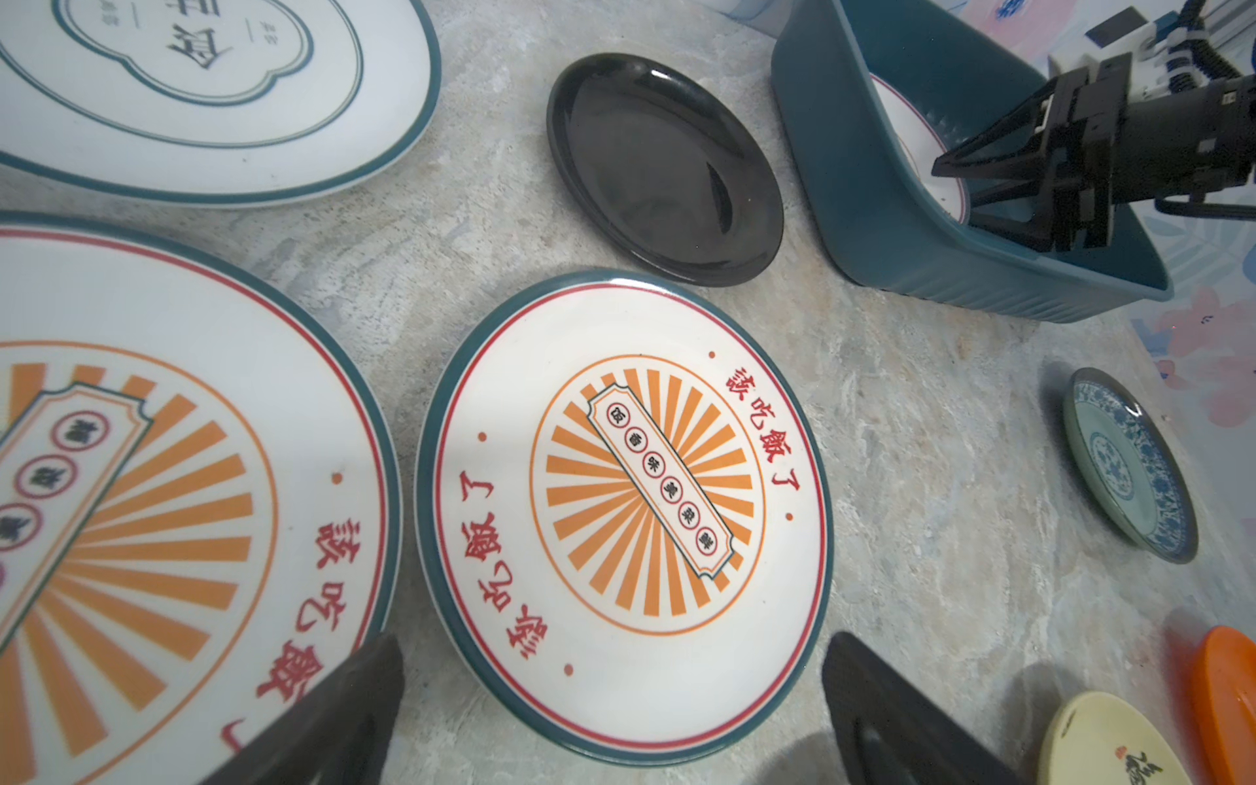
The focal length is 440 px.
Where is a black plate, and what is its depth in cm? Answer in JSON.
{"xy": [664, 170], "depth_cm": 26.3}
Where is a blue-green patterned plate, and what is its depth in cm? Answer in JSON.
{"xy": [1122, 456], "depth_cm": 37.5}
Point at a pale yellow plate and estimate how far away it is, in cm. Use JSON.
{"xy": [1101, 745], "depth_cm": 25.0}
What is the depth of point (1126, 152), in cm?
27.8
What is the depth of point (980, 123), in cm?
43.2
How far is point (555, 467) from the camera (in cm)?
17.6
